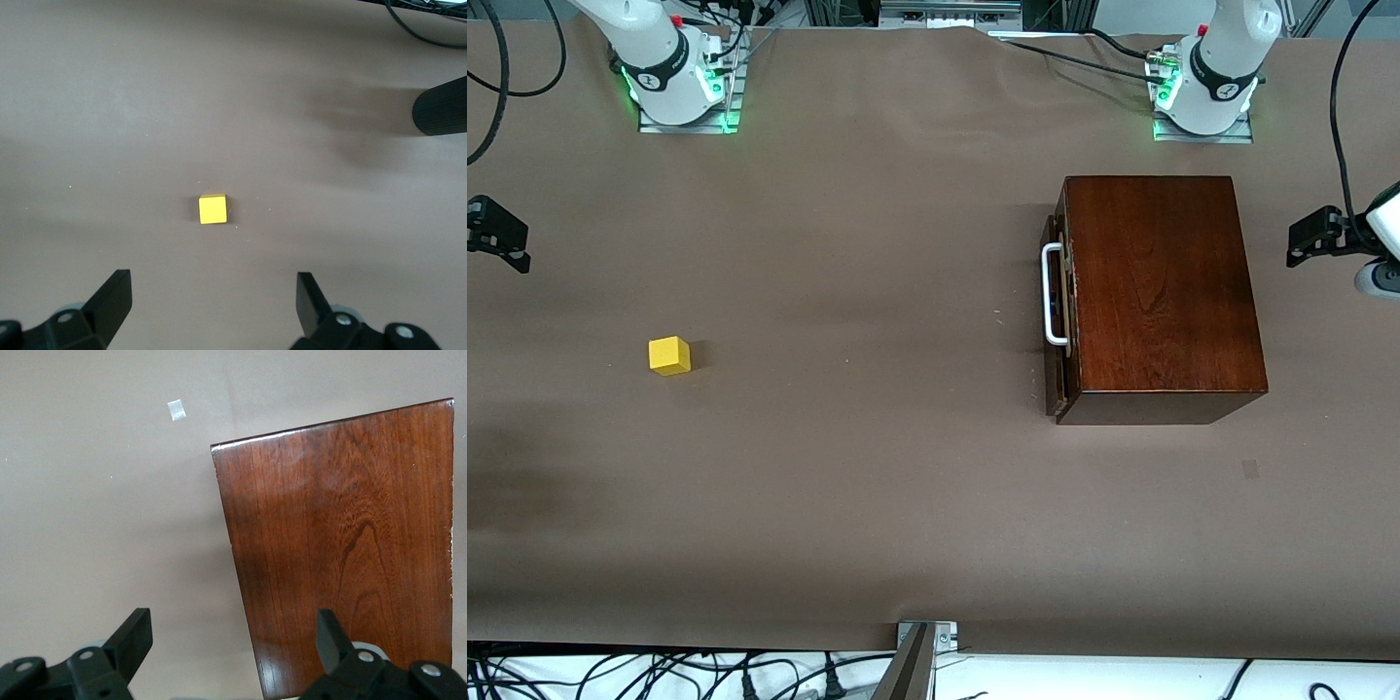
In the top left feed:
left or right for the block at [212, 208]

Left, as far as I can tell.

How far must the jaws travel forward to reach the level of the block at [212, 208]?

Something like 36.5 cm.

